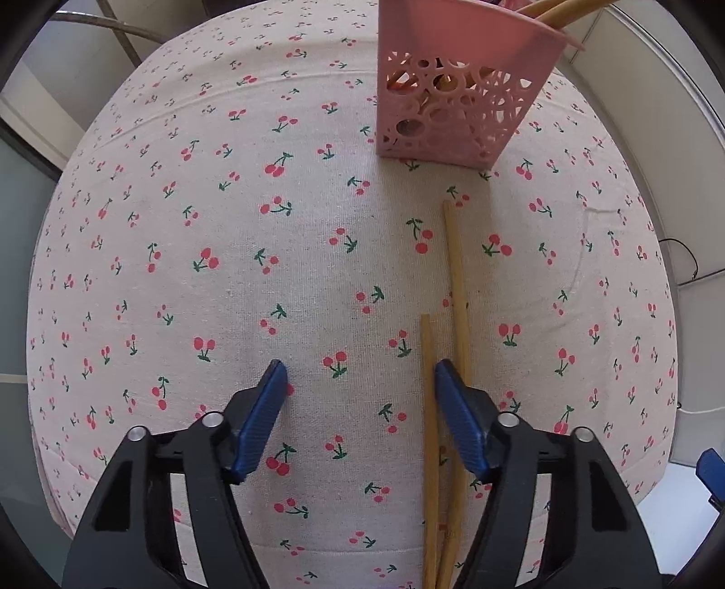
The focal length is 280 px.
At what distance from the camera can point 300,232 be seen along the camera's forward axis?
0.435 feet

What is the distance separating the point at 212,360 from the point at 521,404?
6.10 inches

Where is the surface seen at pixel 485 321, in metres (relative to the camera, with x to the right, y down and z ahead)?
(0.059, 0.012, 0.125)

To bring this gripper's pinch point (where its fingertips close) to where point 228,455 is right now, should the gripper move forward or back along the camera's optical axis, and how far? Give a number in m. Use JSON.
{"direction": "back", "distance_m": 0.068}

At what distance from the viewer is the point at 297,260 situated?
0.426 feet

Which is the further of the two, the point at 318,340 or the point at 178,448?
the point at 318,340

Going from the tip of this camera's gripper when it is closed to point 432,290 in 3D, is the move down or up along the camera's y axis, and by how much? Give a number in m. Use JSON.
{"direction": "up", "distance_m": 0.037}

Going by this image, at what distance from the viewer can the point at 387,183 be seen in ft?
0.455

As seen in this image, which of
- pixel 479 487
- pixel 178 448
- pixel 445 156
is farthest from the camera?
pixel 445 156

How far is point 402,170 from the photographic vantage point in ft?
0.461

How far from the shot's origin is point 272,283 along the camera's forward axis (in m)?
0.128

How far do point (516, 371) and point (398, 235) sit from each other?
0.294 ft

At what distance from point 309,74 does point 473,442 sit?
0.776 ft

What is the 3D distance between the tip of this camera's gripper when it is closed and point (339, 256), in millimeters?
54

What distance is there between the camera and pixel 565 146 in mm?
150

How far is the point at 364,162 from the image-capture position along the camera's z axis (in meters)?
0.141

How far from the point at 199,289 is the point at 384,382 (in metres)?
0.103

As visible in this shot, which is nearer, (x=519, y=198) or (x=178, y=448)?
(x=178, y=448)

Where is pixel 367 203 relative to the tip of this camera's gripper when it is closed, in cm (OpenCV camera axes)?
(0.3, -8.1, 0.6)

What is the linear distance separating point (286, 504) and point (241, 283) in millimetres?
113

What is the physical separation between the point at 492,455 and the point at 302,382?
8.5 centimetres

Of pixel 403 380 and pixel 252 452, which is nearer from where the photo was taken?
pixel 252 452

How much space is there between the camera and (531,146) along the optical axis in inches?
5.81

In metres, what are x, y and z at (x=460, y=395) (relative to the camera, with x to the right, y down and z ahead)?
(0.034, 0.035, 0.089)

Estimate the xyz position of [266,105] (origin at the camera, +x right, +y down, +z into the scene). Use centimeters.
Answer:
(-6.5, -13.1, 15.1)

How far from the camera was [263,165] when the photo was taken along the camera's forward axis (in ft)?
0.462

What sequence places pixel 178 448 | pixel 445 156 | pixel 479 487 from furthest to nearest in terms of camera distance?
pixel 445 156 → pixel 479 487 → pixel 178 448
